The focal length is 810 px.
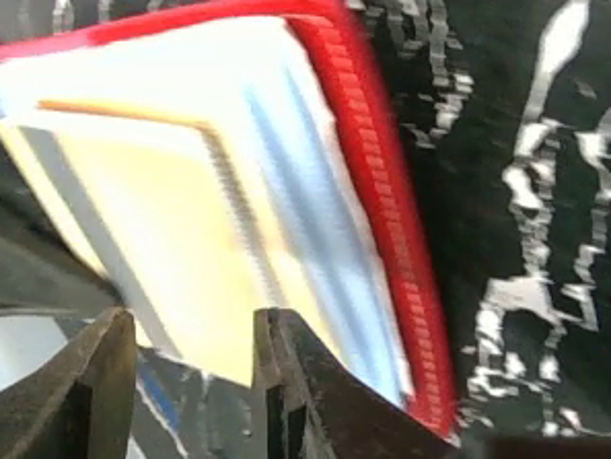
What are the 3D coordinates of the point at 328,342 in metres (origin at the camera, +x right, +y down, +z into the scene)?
(0.005, 0.024, 0.175)

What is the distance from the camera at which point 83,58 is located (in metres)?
0.16

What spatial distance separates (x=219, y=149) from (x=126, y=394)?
0.05 m

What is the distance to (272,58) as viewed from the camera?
0.14 metres

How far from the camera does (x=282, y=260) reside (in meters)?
0.17

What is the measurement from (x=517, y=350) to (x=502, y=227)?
2.5 centimetres

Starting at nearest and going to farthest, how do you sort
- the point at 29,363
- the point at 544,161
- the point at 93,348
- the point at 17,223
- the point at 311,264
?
1. the point at 93,348
2. the point at 544,161
3. the point at 311,264
4. the point at 17,223
5. the point at 29,363

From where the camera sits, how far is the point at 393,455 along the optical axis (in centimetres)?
8.0

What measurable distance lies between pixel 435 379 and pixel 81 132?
9.1 centimetres

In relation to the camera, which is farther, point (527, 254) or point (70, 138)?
point (70, 138)

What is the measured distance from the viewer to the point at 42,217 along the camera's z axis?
7.69 inches

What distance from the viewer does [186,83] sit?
148mm

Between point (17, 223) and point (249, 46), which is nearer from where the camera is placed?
point (249, 46)

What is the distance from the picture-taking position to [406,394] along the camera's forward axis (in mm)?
178

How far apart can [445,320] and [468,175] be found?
0.112ft

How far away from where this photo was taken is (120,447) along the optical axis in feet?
0.42

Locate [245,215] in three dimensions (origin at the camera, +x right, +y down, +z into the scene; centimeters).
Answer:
(-1.2, -0.3, 16.0)
